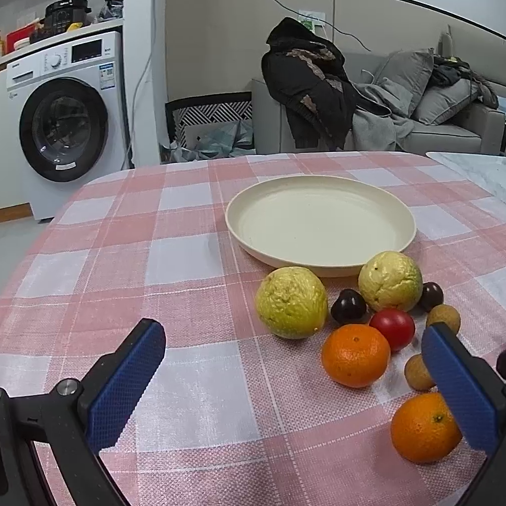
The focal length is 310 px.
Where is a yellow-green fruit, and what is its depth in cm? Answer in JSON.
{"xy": [291, 299], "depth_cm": 18.5}
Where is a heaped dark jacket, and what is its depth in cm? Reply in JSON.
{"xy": [302, 66], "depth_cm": 105.4}
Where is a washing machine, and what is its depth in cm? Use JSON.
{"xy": [65, 88], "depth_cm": 93.3}
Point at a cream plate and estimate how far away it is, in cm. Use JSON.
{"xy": [324, 224], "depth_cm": 34.0}
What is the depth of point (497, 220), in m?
0.368
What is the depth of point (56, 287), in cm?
23.0
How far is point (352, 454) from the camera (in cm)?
13.3
